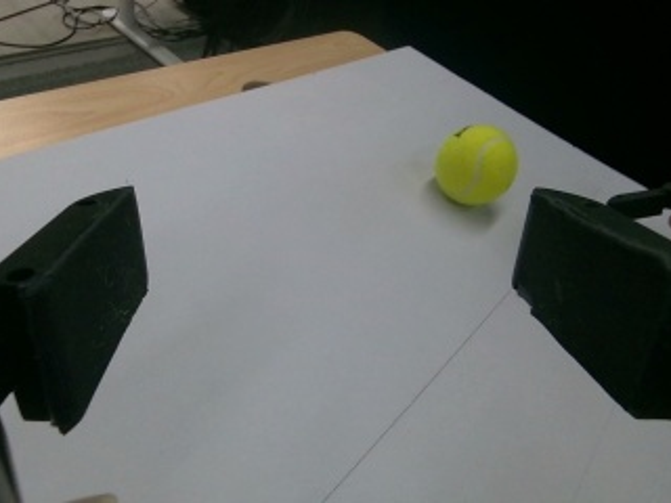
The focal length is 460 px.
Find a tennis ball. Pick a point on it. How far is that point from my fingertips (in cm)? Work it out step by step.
Where the fingertips would meet: pixel (321, 231), depth: about 10.8 cm
Tennis ball: pixel (479, 164), depth: about 35.6 cm
Ahead = object depth - fingertip depth = 35.6 - 10.8 = 24.8 cm
Right of the fingertips: about 13.4 cm
Down from the fingertips: about -6.4 cm
Total distance = sqrt(ahead^2 + right^2 + down^2) = sqrt(24.8^2 + 13.4^2 + (-6.4)^2) = 28.9 cm
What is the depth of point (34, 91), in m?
1.548
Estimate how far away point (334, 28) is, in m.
1.567
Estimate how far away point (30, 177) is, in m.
0.310
